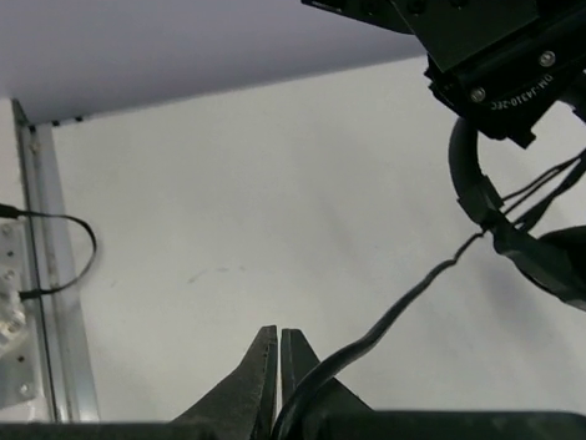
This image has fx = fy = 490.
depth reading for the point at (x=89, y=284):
50.2 cm
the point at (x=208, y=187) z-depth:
58.4 cm
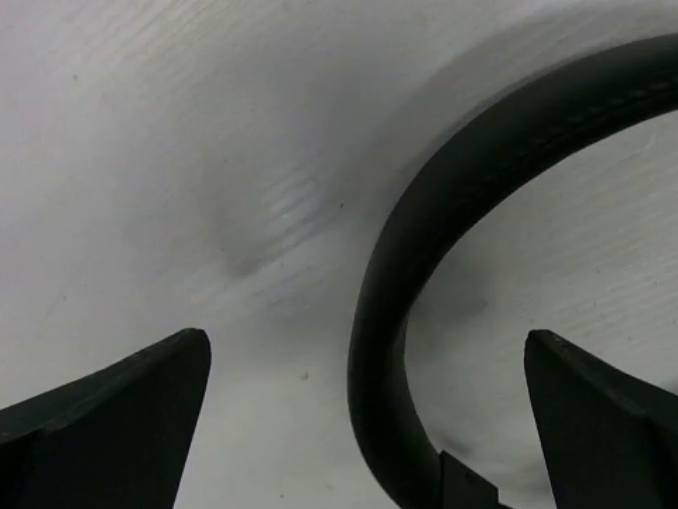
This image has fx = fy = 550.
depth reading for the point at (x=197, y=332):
14.9 cm
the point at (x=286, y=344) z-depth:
18.5 cm
